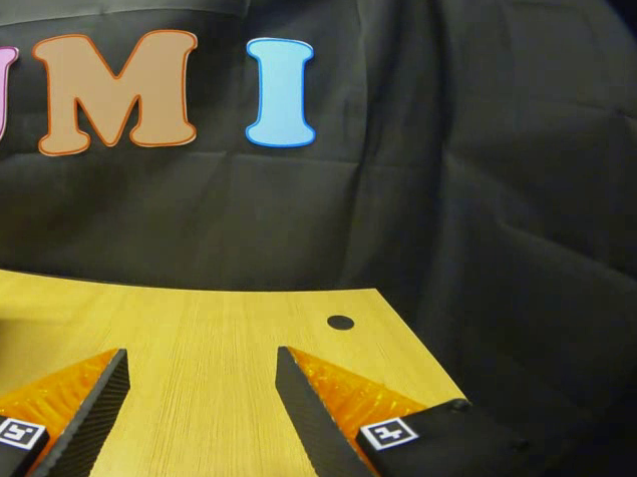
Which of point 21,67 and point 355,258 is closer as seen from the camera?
point 21,67

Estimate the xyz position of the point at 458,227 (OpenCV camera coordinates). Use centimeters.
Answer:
(41.1, -3.3, 88.7)

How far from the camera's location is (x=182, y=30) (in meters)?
0.52

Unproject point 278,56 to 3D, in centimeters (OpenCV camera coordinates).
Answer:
(-5.1, -44.4, 61.7)

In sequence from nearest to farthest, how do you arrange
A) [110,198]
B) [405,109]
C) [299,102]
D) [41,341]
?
[41,341] < [110,198] < [299,102] < [405,109]

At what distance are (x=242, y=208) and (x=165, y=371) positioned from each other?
426mm

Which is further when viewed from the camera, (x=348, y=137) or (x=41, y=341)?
(x=348, y=137)

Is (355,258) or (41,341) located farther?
(355,258)

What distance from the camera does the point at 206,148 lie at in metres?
0.62

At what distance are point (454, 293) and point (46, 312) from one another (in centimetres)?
101.4

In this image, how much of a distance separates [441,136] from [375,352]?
0.67 metres

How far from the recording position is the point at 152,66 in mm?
518

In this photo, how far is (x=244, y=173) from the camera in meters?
0.67

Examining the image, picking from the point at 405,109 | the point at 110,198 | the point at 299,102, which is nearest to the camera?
the point at 110,198

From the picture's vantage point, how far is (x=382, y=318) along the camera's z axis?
0.64 metres

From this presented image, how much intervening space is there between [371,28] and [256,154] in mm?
502

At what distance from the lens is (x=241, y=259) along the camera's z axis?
0.73 m

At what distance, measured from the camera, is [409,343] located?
55.7 centimetres

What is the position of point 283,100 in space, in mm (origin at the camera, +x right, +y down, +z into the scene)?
(-55, -332, 652)

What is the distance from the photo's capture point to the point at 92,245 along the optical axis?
0.59m

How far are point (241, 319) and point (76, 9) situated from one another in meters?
0.83

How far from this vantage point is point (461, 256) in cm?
89.0

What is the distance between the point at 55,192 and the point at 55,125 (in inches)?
6.66
